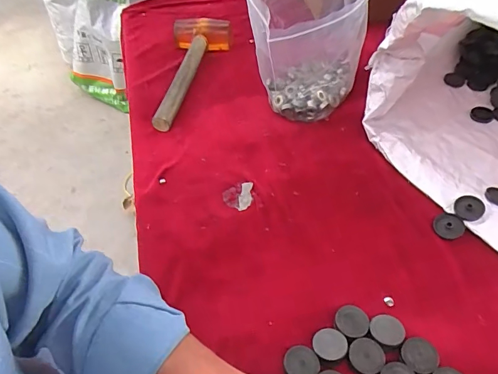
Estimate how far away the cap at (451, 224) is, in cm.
48.3
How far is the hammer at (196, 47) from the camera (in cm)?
69.0
